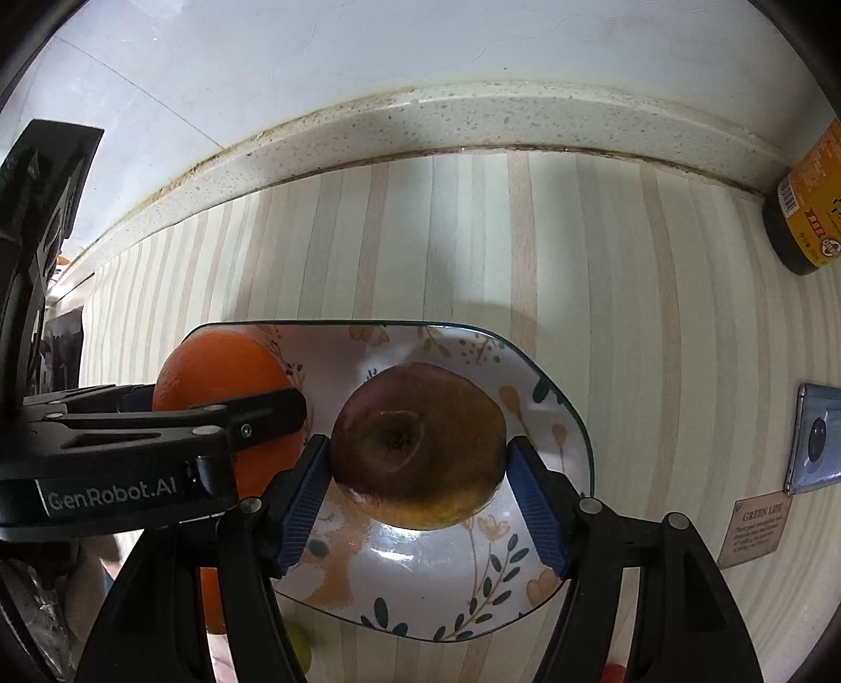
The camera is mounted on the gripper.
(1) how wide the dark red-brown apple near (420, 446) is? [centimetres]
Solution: Around 5.9 cm, I'd say.
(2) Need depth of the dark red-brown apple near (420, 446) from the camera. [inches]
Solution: Looks like 3.6 in.
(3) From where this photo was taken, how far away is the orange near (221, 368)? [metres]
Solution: About 0.117 m.
